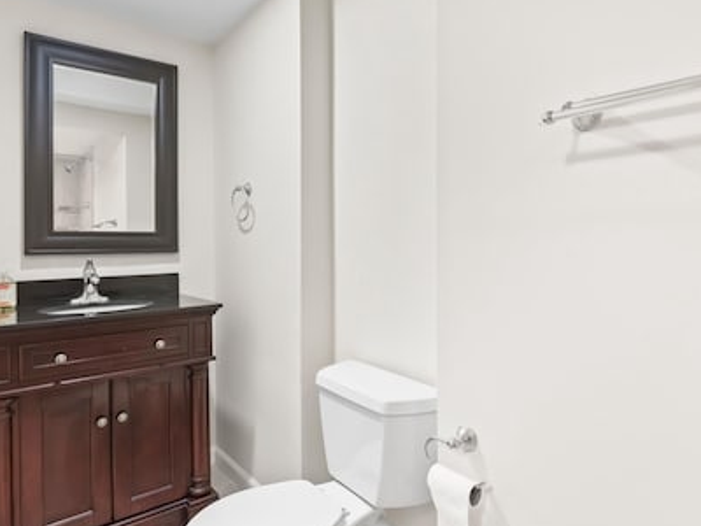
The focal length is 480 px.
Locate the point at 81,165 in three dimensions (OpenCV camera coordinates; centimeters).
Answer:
(-124, -45, 219)

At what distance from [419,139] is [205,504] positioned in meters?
1.71

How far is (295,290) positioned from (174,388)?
645mm

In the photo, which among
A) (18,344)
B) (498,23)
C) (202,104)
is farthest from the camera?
(202,104)

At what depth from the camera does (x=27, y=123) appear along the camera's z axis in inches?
80.3

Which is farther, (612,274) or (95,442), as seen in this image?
(95,442)

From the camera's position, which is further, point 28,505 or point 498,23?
point 28,505

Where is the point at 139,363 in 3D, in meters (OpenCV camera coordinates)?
(-0.81, 0.38, 1.86)

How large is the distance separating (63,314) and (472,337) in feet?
5.13

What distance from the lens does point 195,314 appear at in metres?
2.00

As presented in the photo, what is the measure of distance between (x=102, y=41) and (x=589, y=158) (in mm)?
2276

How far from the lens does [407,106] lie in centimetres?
156

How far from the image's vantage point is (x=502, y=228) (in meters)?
0.98

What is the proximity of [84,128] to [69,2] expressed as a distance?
1.79 ft

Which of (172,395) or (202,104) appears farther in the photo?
(202,104)

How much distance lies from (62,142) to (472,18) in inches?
76.0

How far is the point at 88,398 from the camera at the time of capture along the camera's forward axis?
1788 mm

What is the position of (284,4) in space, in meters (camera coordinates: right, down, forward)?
(-0.27, -1.07, 1.92)

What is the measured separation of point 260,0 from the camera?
2.07 metres

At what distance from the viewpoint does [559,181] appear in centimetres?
88

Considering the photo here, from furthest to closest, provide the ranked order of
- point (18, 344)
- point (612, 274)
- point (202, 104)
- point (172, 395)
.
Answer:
point (202, 104) > point (172, 395) > point (18, 344) > point (612, 274)

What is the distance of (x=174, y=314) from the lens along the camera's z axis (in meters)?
1.94

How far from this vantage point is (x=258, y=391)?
7.26ft
